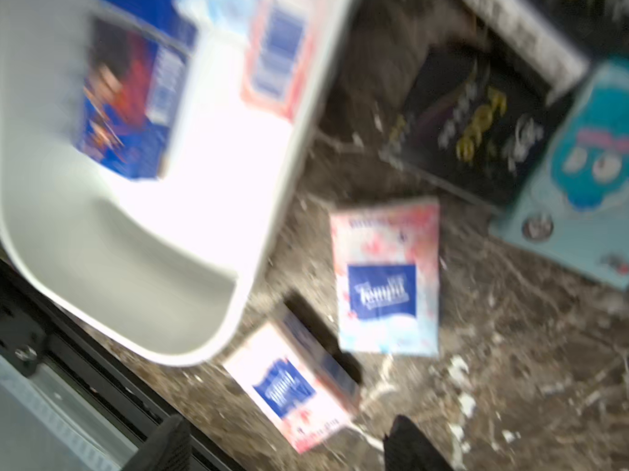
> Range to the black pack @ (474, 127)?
13.9 cm
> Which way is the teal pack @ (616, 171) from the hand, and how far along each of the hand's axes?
right 13.2 cm, up 6.0 cm and forward 6.1 cm
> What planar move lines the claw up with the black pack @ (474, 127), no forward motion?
right 8.6 cm and up 7.2 cm
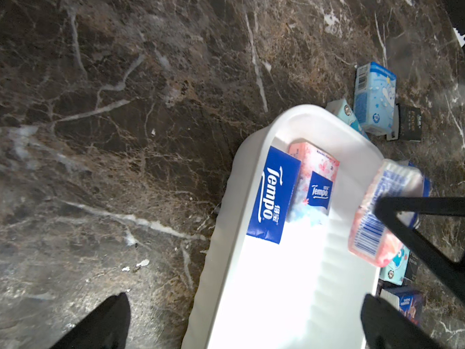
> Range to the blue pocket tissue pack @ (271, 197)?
18.8 cm
